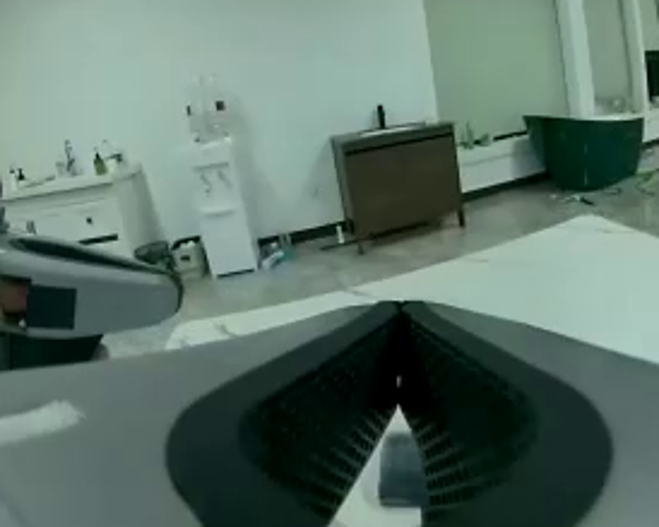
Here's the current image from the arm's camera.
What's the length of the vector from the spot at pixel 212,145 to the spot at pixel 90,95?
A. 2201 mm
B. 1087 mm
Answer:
B
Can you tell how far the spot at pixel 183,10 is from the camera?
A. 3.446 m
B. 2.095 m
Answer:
B
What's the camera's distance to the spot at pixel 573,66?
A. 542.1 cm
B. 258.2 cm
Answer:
B
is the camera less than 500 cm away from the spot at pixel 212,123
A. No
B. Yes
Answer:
B
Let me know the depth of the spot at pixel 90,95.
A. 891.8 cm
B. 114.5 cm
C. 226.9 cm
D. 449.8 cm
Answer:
C
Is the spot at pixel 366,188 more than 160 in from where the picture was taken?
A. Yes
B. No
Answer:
B
